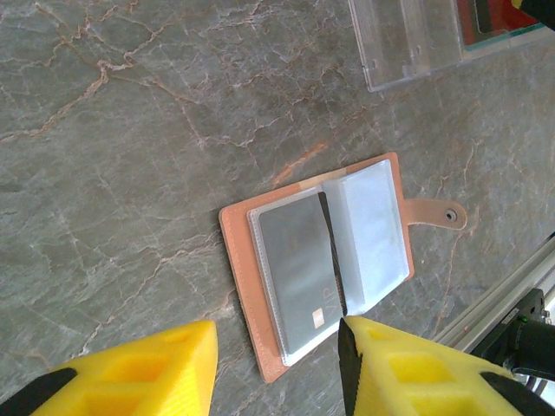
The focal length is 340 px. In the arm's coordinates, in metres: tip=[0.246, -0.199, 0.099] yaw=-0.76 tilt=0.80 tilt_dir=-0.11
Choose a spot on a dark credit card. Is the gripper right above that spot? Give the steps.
Dark credit card: at (295, 261)
Going straight down, the gripper lands at: (162, 282)
Error right in the image ≈ 0.073 m
Error up in the image ≈ 0.005 m
Image right, in the arm's axes = (cos(yaw), sin(yaw)) = (cos(-0.76), sin(-0.76)) = (0.725, -0.689)
Image up, in the arm's axes = (-sin(yaw), cos(yaw)) = (0.689, 0.725)
Move = error right * image right + error up * image up = 0.073 * (0.725, -0.689) + 0.005 * (0.689, 0.725) = (0.056, -0.047) m
Target = tip + move = (0.246, -0.199) + (0.056, -0.047) = (0.302, -0.246) m
Length of the move = sqrt(0.056^2 + (-0.047)^2) = 0.073 m
Lined up (within 0.02 m)? 0.073 >= 0.02, so no
